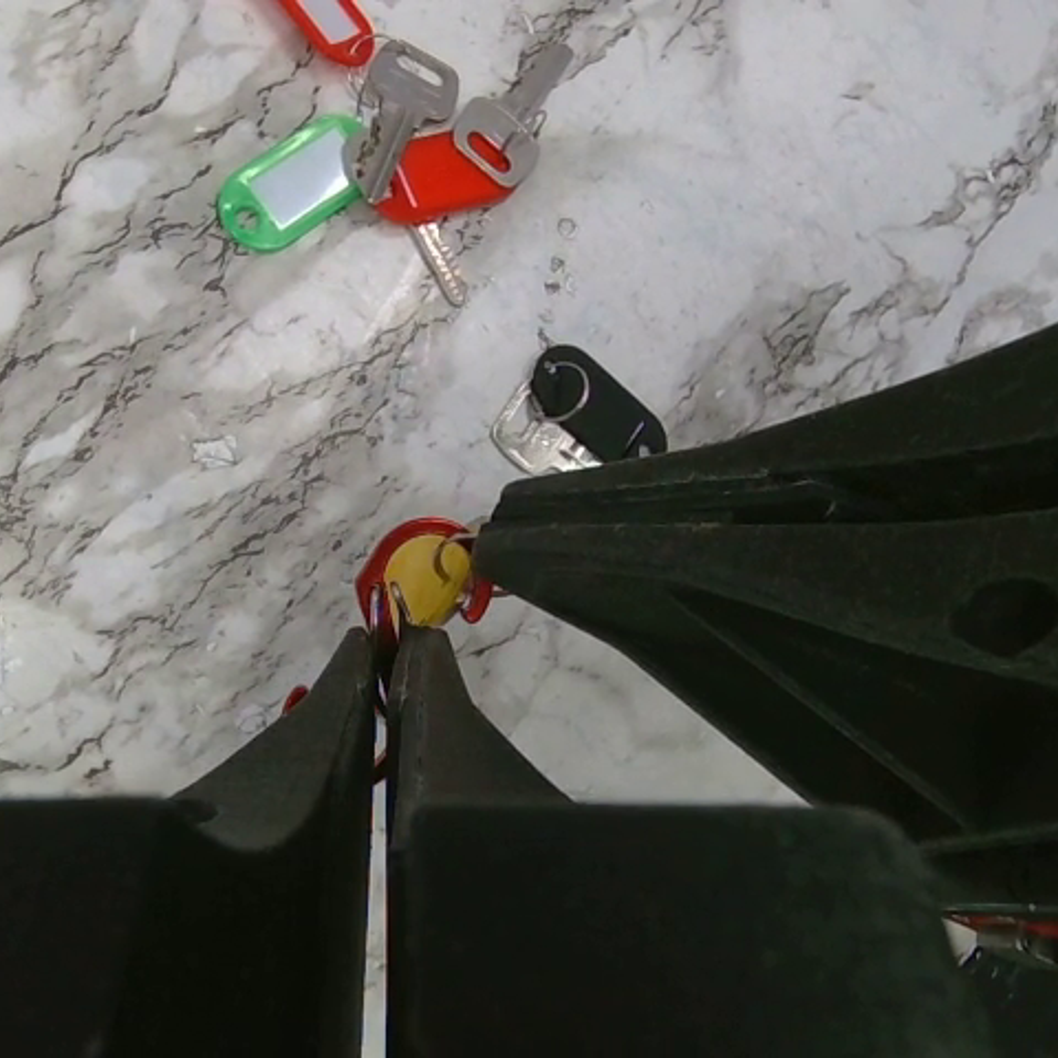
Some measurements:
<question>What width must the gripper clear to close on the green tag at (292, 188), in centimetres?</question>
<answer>2.2 centimetres, roughly.</answer>
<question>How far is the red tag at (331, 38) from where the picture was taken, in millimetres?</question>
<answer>Roughly 226 millimetres from the viewpoint.</answer>
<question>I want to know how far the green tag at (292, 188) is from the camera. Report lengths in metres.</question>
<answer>Close to 0.226 metres.</answer>
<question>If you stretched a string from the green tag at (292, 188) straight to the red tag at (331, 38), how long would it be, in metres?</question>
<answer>My estimate is 0.041 metres.</answer>
